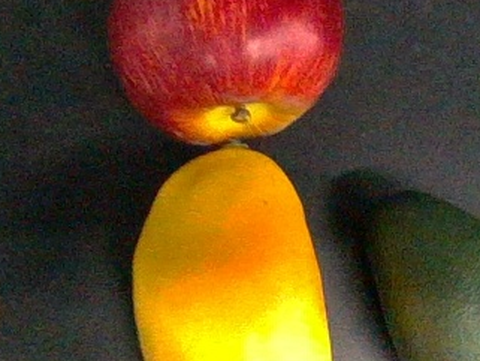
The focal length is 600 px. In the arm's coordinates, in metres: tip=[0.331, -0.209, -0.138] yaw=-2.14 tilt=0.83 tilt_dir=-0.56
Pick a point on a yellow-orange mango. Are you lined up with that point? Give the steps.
Yellow-orange mango: pixel (234, 333)
Spot straight below the gripper: (208, 298)
Gap right in the picture ≈ 0.007 m
Gap up in the picture ≈ -0.009 m
Picture right, in the arm's axes = (cos(yaw), sin(yaw)) = (cos(-2.14), sin(-2.14)) = (-0.539, -0.842)
Picture up, in the arm's axes = (-sin(yaw), cos(yaw)) = (0.842, -0.539)
Move = gap right · picture right + gap up · picture up = 0.007 · (-0.539, -0.842) + (-0.009) · (0.842, -0.539) = (-0.011, -0.001) m
Goal = tip + move = (0.331, -0.209) + (-0.011, -0.001) = (0.320, -0.210) m
Distance to move = √((-0.011)² + (-0.001)²) = 0.011 m
Lined up (within 0.02 m)? 0.011 < 0.02, so yes
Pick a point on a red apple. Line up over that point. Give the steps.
Red apple: pixel (225, 17)
Spot straight below the gripper: (208, 298)
Gap right in the picture ≈ 0.003 m
Gap up in the picture ≈ 0.077 m
Picture right, in the arm's axes = (cos(yaw), sin(yaw)) = (cos(-2.14), sin(-2.14)) = (-0.539, -0.842)
Picture up, in the arm's axes = (-sin(yaw), cos(yaw)) = (0.842, -0.539)
Move = gap right · picture right + gap up · picture up = 0.003 · (-0.539, -0.842) + 0.077 · (0.842, -0.539) = (0.063, -0.044) m
Goal = tip + move = (0.331, -0.209) + (0.063, -0.044) = (0.394, -0.253) m
Distance to move = √(0.063² + (-0.044)²) = 0.077 m
Lined up already (within 0.02 m)? 0.077 ≥ 0.02, so no
